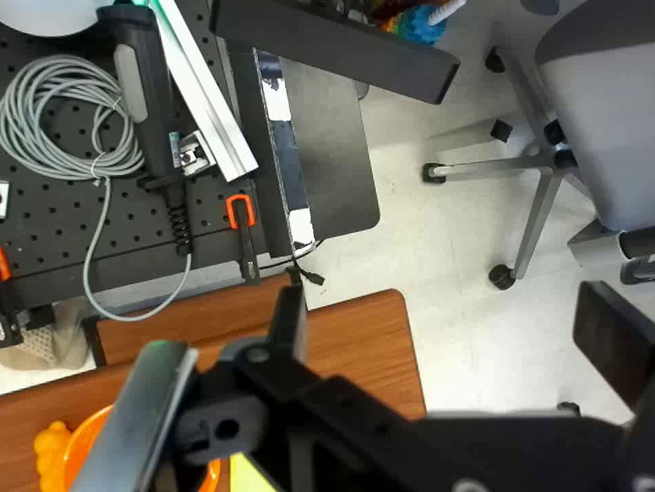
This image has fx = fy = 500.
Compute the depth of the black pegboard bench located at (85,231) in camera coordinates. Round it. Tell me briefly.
57 cm, roughly.
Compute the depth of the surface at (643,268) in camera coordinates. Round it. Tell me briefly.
86 cm, roughly.
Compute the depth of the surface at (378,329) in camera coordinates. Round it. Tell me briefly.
62 cm, roughly.
